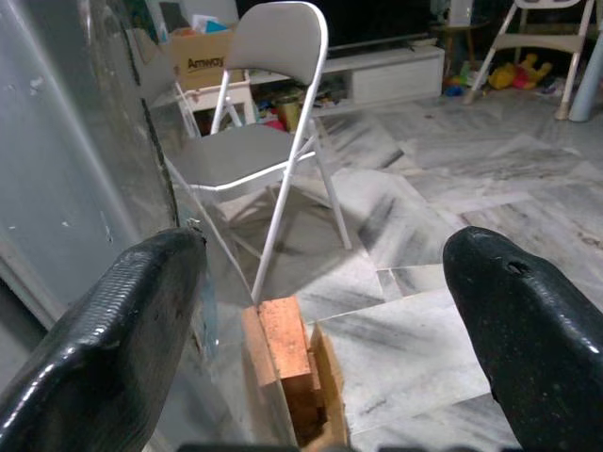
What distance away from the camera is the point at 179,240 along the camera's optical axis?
85 mm

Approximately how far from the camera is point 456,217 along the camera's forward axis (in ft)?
4.386

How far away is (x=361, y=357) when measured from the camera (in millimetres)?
926

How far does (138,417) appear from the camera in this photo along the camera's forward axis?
6.6cm

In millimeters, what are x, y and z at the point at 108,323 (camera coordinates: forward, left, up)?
(60, 31, -15)

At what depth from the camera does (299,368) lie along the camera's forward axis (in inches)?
28.07

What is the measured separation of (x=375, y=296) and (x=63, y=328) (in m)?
1.059

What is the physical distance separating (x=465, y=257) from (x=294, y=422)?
0.806 metres

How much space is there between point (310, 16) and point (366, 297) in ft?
2.428

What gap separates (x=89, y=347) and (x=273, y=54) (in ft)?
3.489

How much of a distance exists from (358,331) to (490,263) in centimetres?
94.7

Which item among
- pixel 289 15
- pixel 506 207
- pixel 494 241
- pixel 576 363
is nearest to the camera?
pixel 576 363

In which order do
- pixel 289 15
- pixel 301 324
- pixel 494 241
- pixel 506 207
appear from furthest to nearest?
pixel 506 207
pixel 289 15
pixel 301 324
pixel 494 241

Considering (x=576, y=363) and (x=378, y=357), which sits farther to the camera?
(x=378, y=357)

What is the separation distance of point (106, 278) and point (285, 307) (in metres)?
0.789

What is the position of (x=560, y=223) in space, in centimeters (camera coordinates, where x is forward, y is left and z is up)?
(125.6, -84.9, 0.5)

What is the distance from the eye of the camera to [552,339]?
0.063 metres

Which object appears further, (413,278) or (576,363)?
(413,278)

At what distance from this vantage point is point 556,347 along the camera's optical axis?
0.203 feet

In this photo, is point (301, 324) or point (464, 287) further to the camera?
point (301, 324)

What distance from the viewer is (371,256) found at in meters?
1.215

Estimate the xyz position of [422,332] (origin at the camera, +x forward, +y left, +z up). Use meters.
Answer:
(0.963, -0.299, -0.272)

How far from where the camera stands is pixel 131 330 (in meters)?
0.061
